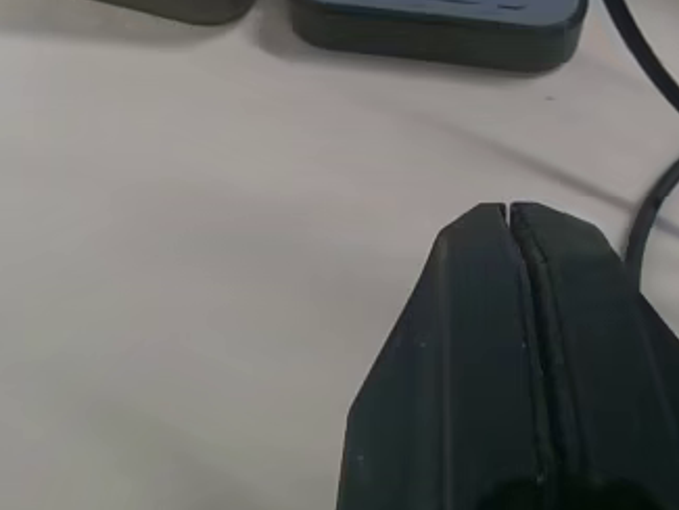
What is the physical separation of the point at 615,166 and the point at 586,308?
13.1 cm

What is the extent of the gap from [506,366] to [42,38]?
0.650 feet

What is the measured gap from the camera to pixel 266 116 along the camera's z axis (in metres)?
0.208

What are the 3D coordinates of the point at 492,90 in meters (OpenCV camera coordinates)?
(0.039, -0.042, 0.207)

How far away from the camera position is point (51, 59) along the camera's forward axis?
22.2cm

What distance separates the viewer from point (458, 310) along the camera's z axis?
0.231 ft

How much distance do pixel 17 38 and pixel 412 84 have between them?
0.107 m

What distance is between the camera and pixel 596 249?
79 mm

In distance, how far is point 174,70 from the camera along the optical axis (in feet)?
0.714

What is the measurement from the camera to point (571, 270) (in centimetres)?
7.5

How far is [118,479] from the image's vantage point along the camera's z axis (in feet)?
0.537

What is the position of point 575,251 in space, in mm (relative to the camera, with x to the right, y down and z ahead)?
(22, 0, 77)

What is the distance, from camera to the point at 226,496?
0.525 ft

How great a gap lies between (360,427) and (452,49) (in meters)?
0.157

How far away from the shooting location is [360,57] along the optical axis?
216 mm

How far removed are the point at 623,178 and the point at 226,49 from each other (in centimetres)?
10.8

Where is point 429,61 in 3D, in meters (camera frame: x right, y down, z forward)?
(0.024, -0.051, 0.214)

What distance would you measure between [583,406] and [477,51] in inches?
6.25
